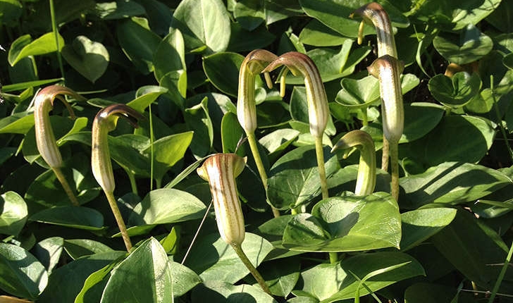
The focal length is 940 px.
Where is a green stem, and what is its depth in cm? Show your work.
Position in the image: (260, 165)
Opposite edges: (249, 132), (276, 217)
Apparent size = sqrt((276 - 249)**2 + (217 - 132)**2) = 89 px
True size ~ 4.9 cm
Distance = focal length * true size / apparent size = 940 * 4.9 / 89 = 51.8 cm
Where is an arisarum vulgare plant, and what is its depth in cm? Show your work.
Position in the image: (251, 104)
Opposite edges: (251, 52), (275, 215)
Apparent size = sqrt((275 - 251)**2 + (215 - 52)**2) = 165 px
True size ~ 8.6 cm
Distance = focal length * true size / apparent size = 940 * 8.6 / 165 = 49.0 cm
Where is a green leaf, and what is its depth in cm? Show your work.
Position in the image: (346, 225)
Opposite edges: (284, 235), (399, 216)
Apparent size = sqrt((399 - 284)**2 + (235 - 216)**2) = 117 px
True size ~ 5.8 cm
Distance = focal length * true size / apparent size = 940 * 5.8 / 117 = 46.6 cm
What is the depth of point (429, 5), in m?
0.61
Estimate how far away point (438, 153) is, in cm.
56.1
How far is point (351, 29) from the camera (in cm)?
61.0
